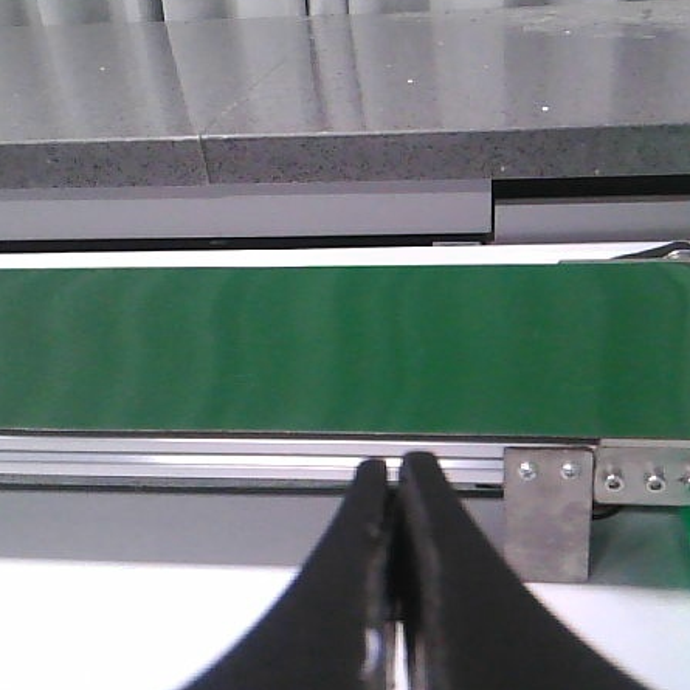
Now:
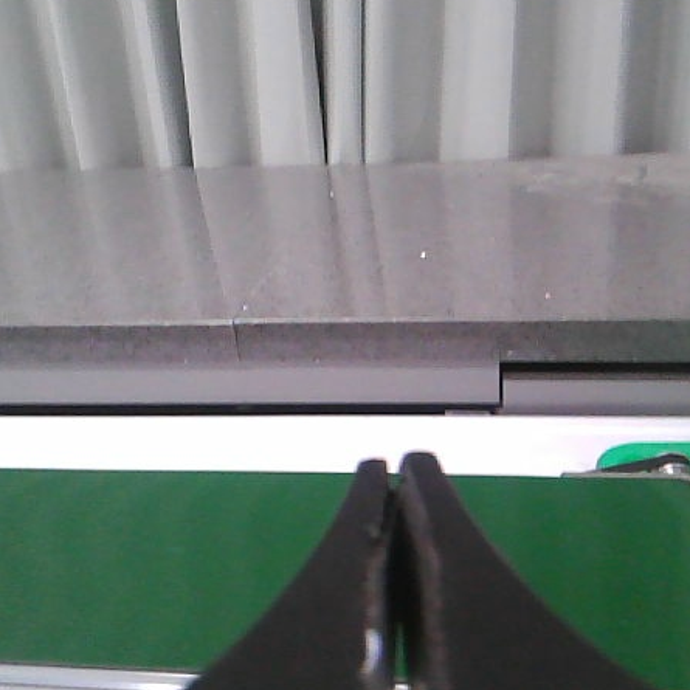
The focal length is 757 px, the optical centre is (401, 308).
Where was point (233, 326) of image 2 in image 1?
[200, 141]
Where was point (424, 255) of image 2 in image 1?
[410, 81]
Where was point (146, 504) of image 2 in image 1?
[103, 298]
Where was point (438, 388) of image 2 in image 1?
[425, 213]
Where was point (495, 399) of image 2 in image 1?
[486, 228]
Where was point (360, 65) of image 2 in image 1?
out of view
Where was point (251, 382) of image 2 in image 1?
[225, 209]
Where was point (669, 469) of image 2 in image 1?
[676, 254]
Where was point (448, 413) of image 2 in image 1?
[436, 244]
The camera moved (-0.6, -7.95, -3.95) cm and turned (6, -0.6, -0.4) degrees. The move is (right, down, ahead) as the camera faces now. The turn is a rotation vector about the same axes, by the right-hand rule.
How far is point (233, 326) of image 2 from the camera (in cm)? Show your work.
Match in image 1: (200, 141)
Lens distortion: small
Without the rotation = (200, 141) rotated by (-6, 0.6, 0.4) degrees = (213, 222)
Parallax in y = 222 − 326 = -104 px
Pixels from centre = 222 − 308 = -86 px
Depth = (focal length × move down − pixels from centre × move ahead) / parallax = (757 × (-7.95) − (-86) × (-3.95)) / (-104) = (-6018.15 − 339.7) / (-104) = -6357.85 / (-104) = 61.1 cm
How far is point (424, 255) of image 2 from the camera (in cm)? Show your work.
Match in image 1: (410, 81)
Lens distortion: small
Without the rotation = (410, 81) rotated by (-6, 0.6, 0.4) degrees = (419, 165)
Parallax in y = 165 − 255 = -90 px
Pixels from centre = 165 − 308 = -143 px
Depth = (focal length × move down − pixels from centre × move ahead) / parallax = (757 × (-7.95) − (-143) × (-3.95)) / (-90) = (-6018.15 − 564.85) / (-90) = -6583 / (-90) = 73.1 cm
